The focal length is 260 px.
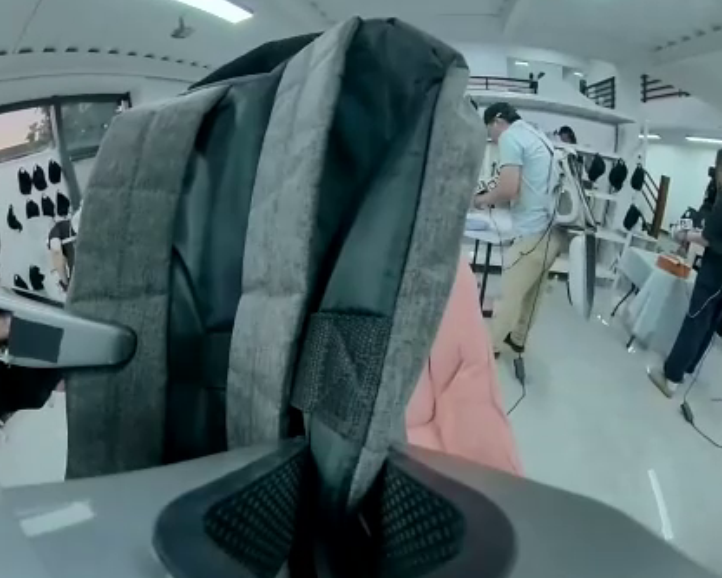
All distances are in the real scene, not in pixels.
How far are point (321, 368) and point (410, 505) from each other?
0.06 meters

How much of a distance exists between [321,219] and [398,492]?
104mm

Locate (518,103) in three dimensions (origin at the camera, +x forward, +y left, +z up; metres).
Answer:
(2.190, -1.615, 1.921)

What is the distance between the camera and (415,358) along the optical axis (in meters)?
0.08

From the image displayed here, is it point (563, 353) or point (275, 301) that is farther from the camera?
point (563, 353)

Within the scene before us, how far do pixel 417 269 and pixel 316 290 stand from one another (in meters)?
0.04

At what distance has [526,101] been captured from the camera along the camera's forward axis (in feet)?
6.93

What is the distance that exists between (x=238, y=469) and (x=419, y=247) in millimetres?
90

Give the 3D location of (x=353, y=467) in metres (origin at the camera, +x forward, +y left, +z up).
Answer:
(0.079, 0.002, -0.062)

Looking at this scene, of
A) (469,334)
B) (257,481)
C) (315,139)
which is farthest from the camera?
(469,334)

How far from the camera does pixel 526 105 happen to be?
7.196 feet

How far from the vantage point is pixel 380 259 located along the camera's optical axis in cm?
8.6

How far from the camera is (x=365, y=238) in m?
0.09

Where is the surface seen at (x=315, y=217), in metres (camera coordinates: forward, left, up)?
(0.099, 0.018, 0.028)

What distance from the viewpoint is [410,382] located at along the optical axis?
0.08 meters

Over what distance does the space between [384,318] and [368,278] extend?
1.5 cm

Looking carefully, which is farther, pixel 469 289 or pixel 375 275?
pixel 469 289

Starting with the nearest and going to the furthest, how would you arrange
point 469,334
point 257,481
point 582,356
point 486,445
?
point 257,481 < point 486,445 < point 469,334 < point 582,356

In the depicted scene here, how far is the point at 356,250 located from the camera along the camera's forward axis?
0.09m

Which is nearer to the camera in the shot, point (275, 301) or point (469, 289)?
point (275, 301)

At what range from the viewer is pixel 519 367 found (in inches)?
59.67

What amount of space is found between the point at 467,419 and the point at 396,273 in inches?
26.85

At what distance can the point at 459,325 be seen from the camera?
0.74m
